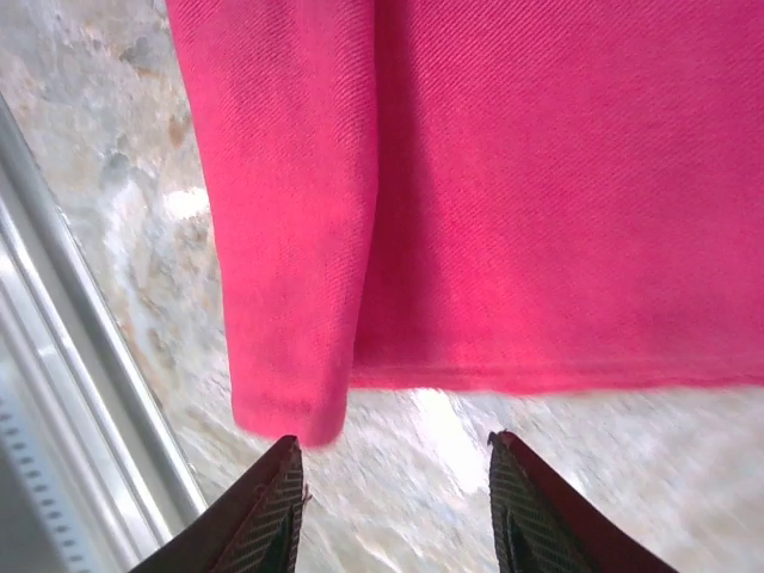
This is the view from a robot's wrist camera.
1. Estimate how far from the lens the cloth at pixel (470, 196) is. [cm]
14.0
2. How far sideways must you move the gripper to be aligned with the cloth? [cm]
2.3 right
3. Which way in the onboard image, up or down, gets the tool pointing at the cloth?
up
